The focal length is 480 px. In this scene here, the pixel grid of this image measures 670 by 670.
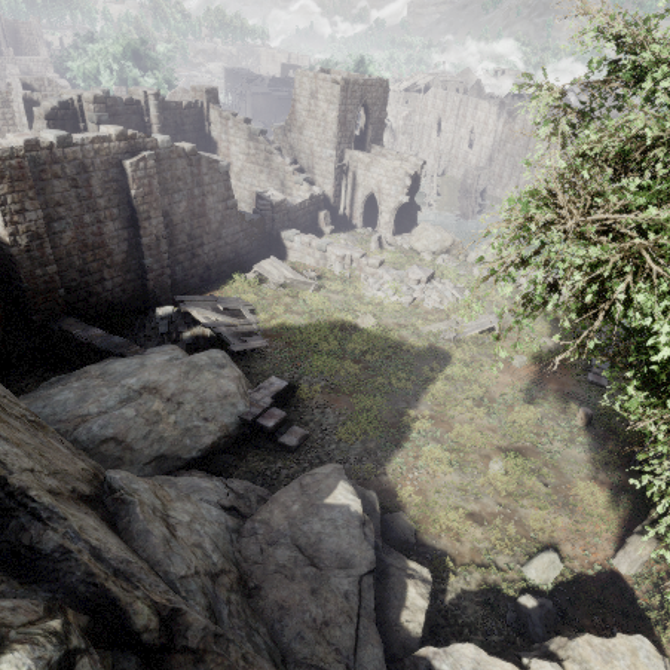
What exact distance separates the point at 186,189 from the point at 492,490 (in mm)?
19024

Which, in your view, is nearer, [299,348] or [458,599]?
[458,599]

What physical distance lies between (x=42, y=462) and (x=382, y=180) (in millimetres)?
31511

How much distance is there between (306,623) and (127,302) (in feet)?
59.3

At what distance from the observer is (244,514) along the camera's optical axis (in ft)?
36.4

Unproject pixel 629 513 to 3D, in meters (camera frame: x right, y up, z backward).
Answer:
(8.26, -5.01, -12.27)

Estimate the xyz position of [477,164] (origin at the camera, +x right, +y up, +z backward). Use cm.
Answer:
(1884, 2195, -6279)

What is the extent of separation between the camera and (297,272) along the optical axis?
2814cm

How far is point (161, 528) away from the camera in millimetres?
8495

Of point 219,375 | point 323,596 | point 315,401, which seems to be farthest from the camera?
point 315,401

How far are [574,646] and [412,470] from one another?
6.96m

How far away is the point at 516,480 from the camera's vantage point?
1299 cm

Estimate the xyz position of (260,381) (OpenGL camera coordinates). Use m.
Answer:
(-2.72, -1.81, -18.10)

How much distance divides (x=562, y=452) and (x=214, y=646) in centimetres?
1254

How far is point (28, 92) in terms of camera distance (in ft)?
134

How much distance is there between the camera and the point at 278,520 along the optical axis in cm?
1041

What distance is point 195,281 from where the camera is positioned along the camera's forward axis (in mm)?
25703

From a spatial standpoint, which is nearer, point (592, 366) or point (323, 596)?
point (323, 596)

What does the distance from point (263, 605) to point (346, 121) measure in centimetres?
3421

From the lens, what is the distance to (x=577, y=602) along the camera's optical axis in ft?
32.8

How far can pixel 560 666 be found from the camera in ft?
23.1

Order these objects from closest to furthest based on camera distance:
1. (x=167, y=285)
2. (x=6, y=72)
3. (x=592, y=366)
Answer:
(x=592, y=366), (x=167, y=285), (x=6, y=72)

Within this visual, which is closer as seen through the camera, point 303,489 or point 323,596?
point 323,596
